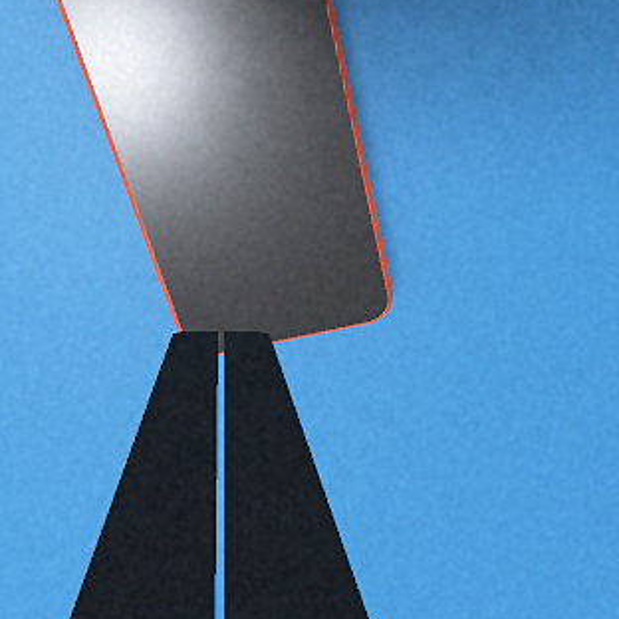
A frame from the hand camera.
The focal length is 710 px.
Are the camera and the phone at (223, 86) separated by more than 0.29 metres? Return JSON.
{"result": false}

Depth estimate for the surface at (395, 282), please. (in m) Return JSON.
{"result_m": 0.244}

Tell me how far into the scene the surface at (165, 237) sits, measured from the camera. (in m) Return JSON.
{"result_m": 0.219}

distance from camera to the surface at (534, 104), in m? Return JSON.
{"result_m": 0.213}

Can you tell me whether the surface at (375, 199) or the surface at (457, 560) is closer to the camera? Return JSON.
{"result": "surface at (375, 199)"}

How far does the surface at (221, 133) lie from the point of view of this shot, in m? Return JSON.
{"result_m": 0.202}

